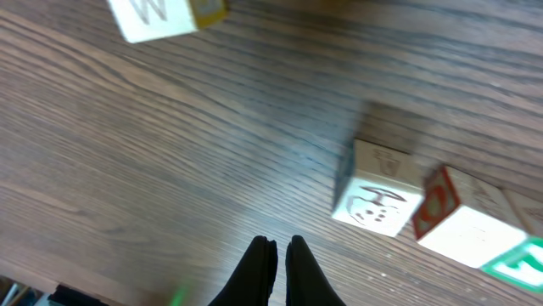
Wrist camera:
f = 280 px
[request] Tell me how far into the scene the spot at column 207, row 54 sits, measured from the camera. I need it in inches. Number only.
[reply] 5.2
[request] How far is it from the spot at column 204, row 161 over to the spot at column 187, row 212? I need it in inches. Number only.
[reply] 2.3
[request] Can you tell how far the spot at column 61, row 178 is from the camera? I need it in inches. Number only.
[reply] 8.8
